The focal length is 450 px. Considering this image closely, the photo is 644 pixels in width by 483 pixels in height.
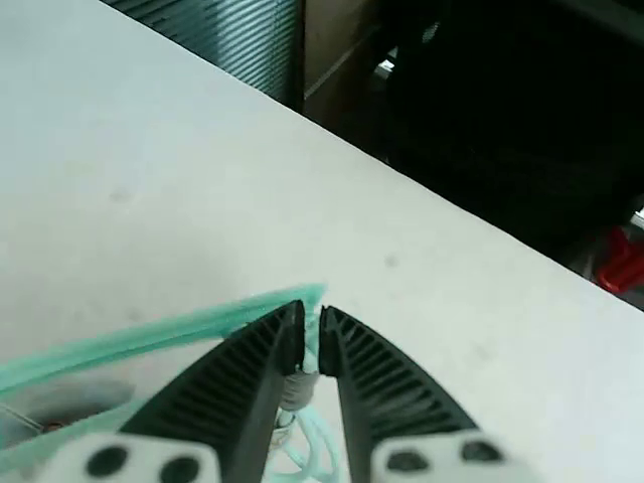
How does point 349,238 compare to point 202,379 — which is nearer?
point 202,379

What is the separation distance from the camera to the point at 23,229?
39.2cm

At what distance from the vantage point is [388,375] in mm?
103

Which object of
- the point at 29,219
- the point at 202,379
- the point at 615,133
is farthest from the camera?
the point at 615,133

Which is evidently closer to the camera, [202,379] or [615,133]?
[202,379]

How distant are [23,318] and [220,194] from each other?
0.633ft

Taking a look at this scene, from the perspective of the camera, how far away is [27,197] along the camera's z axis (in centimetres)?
41.0

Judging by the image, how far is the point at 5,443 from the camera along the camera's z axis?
0.992 feet

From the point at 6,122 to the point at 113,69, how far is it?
0.127 meters

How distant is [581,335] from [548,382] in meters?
0.065

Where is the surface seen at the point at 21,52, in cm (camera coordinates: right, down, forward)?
(-35.3, -21.5, 51.3)

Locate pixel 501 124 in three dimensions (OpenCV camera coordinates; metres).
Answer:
(0.230, -0.159, 0.616)

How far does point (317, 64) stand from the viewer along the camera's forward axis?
4.075 ft

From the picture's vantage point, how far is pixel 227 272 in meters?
0.403

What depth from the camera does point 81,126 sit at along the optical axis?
0.468m

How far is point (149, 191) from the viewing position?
436mm

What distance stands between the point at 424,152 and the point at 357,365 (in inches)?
25.57

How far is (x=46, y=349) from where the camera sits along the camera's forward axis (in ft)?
1.119

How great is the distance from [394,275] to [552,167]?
340mm

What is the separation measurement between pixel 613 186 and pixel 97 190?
24.55 inches

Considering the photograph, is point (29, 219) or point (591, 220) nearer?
point (29, 219)

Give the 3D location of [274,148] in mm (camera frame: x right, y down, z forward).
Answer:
(-63, -102, 495)

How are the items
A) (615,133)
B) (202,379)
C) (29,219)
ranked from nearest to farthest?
(202,379)
(29,219)
(615,133)
